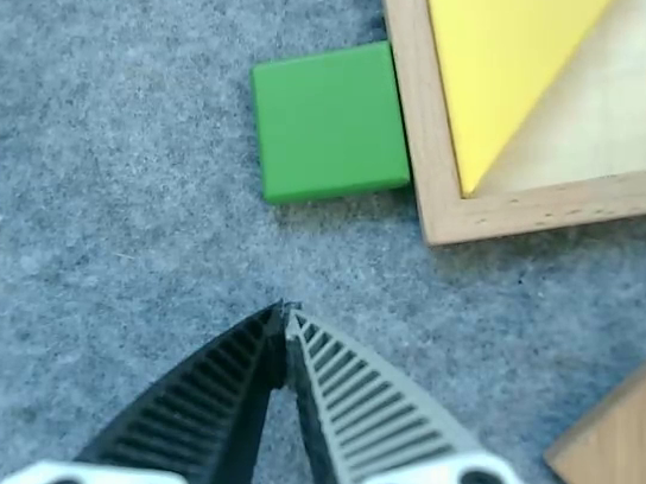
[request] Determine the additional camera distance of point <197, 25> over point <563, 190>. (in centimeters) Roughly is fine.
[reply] 2 centimetres
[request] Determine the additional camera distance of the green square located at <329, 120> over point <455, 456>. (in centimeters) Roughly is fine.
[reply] 5 centimetres
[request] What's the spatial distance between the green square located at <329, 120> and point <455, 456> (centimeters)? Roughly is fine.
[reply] 8 centimetres
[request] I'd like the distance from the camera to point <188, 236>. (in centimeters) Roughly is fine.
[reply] 13 centimetres
